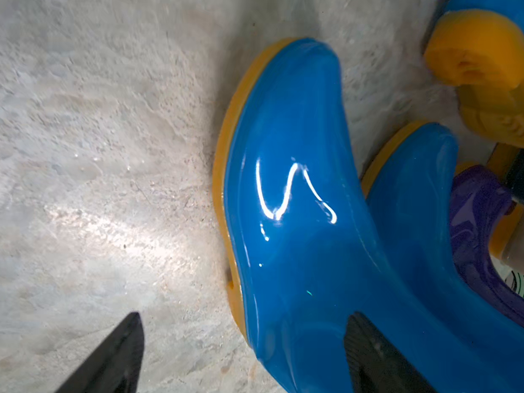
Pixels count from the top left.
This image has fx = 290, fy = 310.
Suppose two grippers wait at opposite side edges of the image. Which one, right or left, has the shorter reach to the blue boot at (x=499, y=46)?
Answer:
right
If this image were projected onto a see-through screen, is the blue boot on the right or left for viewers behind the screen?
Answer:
left
